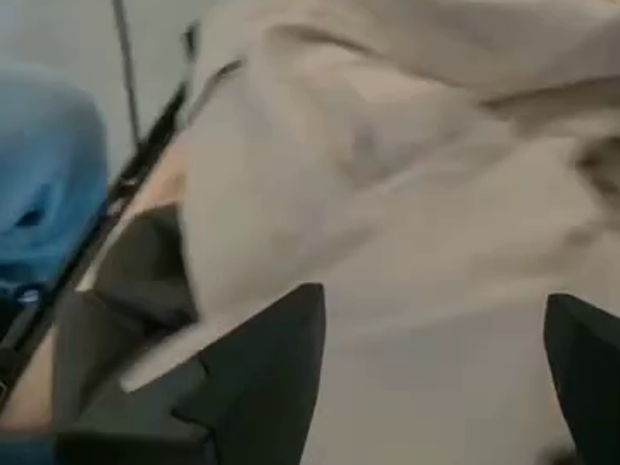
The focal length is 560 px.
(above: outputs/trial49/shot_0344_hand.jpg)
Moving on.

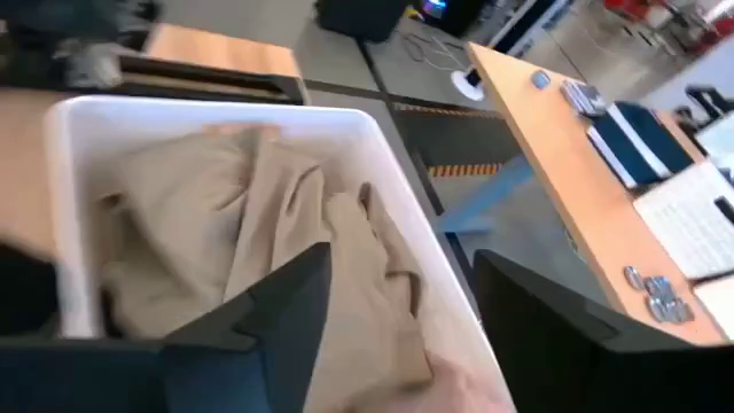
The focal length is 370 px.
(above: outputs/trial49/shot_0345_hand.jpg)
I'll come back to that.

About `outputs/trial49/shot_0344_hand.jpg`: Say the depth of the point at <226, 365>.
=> 7.3 centimeters
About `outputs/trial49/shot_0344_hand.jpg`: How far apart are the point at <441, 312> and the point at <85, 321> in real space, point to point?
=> 17.9 centimeters
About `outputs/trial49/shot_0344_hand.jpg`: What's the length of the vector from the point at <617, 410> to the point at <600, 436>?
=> 0.7 centimeters
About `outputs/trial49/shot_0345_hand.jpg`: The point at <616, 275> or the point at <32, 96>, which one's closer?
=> the point at <32, 96>
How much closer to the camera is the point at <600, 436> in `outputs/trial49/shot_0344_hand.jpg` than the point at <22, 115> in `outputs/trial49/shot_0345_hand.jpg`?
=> 37.7 centimeters
